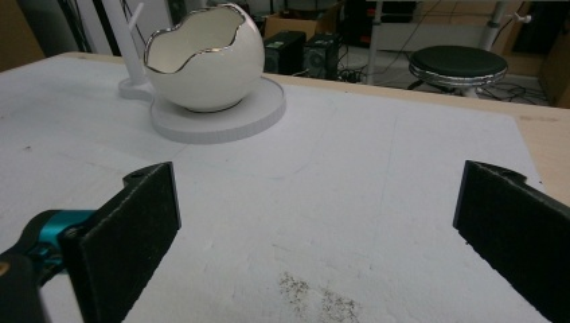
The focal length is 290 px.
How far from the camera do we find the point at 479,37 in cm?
153.2

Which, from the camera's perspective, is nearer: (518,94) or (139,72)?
(139,72)

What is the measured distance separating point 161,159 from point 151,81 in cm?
8.6

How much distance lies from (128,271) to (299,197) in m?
0.177

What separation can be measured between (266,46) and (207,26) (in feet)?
4.317

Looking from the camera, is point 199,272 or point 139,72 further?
point 139,72

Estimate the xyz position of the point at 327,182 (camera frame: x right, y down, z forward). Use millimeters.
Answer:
(37, 18, 252)

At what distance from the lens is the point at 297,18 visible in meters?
2.557

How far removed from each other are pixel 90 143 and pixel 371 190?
0.297m

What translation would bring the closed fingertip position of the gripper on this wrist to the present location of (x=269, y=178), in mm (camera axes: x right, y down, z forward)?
(-22, 9, 147)

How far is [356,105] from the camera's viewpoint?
364 millimetres

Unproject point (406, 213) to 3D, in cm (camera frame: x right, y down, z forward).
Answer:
(9.2, 3.9, 22.0)

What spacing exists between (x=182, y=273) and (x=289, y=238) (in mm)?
74

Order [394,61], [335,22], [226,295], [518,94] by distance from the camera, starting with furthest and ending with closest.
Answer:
1. [335,22]
2. [394,61]
3. [518,94]
4. [226,295]

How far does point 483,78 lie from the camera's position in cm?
94.1

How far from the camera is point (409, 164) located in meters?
0.267

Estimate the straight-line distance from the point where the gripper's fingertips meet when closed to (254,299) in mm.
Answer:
100

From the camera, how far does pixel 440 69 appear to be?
0.976 meters

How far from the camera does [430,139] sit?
11.77 inches

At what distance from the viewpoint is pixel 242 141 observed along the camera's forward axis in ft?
1.008

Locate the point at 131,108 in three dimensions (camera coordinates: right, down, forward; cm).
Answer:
(-20.2, -6.9, 38.2)

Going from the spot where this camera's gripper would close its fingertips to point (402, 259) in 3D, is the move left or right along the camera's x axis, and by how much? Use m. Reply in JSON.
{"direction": "right", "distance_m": 0.068}

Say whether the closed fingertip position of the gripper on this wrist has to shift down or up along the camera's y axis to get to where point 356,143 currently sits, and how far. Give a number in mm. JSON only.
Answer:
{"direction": "up", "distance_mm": 25}

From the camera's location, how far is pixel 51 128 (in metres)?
0.349

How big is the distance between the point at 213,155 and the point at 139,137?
0.320ft

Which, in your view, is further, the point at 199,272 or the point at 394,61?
the point at 394,61

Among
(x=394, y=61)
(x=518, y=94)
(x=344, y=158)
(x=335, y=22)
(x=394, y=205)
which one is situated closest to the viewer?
(x=394, y=205)
